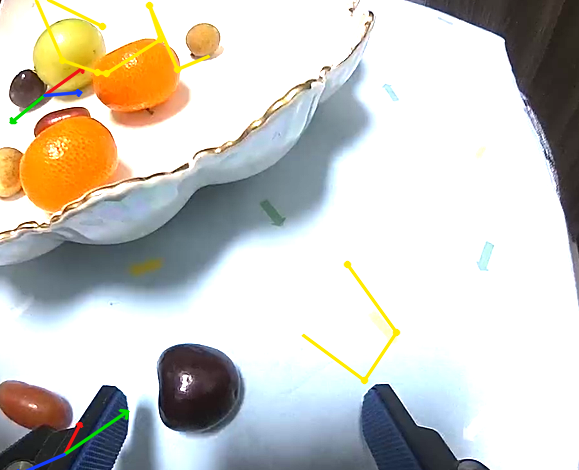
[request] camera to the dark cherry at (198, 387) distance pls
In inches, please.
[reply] 4.4 in.
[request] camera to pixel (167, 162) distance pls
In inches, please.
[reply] 7.2 in.
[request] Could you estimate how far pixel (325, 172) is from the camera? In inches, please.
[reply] 7.3 in.
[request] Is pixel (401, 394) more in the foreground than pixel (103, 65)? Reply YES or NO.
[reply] YES.
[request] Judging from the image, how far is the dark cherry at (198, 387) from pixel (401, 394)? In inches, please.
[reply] 2.7 in.
